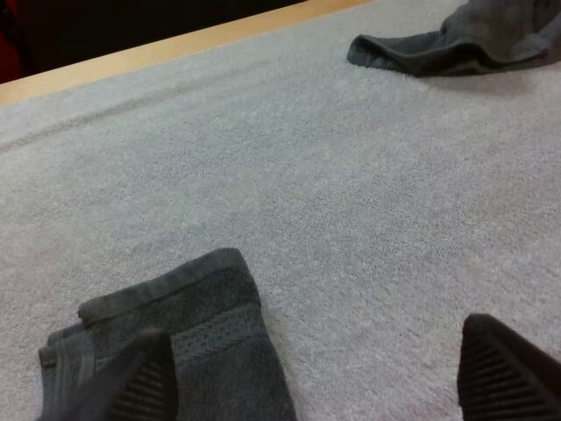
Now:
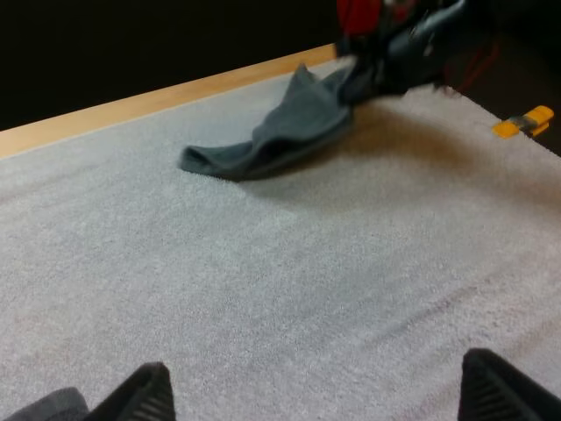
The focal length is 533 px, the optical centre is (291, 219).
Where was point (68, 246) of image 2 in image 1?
[239, 132]
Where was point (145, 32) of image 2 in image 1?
out of view
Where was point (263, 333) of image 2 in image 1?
[444, 226]
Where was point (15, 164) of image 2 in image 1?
[194, 61]
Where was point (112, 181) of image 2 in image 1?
[284, 75]
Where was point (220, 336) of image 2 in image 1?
[393, 225]
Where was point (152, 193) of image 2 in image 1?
[323, 86]
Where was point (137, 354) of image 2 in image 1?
[301, 234]
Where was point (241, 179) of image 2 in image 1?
[423, 74]
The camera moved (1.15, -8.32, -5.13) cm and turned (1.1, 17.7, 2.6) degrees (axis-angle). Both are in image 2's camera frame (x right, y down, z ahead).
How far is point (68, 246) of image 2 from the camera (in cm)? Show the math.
Match in image 1: (239, 132)
Lens distortion: small
With the camera's turn undone = (239, 132) rotated by (-1.1, -17.7, -2.6) degrees = (58, 142)
Disparity in y = 142 - 246 = -104 px
Pixels from centre = 142 - 219 = -77 px
Depth = (focal length × move down - pixels from centre × move ahead) / disparity = (533 × (-8.32) - (-77) × (-5.13)) / (-104) = (-4434.56 - 395.01) / (-104) = -4829.57 / (-104) = 46.4 cm
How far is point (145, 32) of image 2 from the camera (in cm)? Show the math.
Match in image 1: out of view, so can't triangulate
Depth by eye ≈ 72.8 cm
